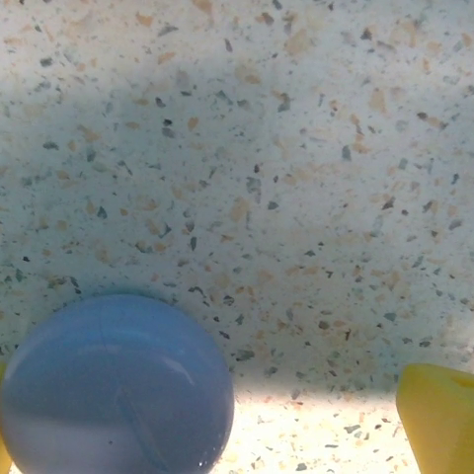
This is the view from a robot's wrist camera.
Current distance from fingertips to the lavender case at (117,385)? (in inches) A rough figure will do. 1 inch
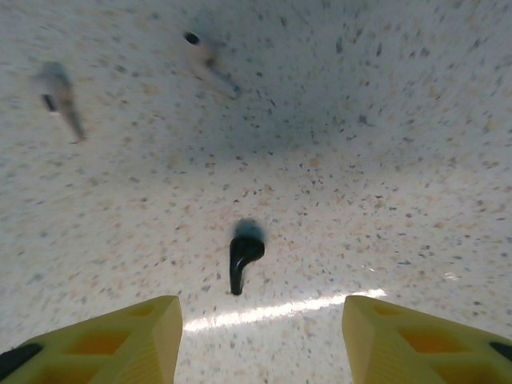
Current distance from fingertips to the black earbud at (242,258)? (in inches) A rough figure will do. 2 inches
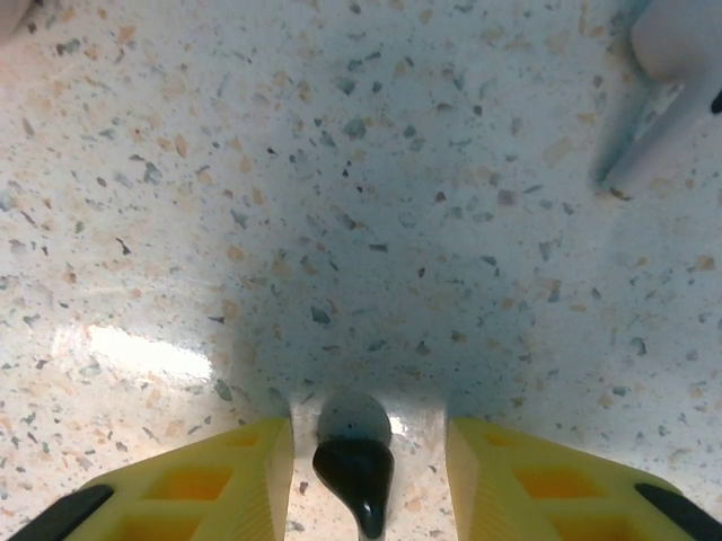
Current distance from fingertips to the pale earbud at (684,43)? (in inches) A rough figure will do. 3 inches
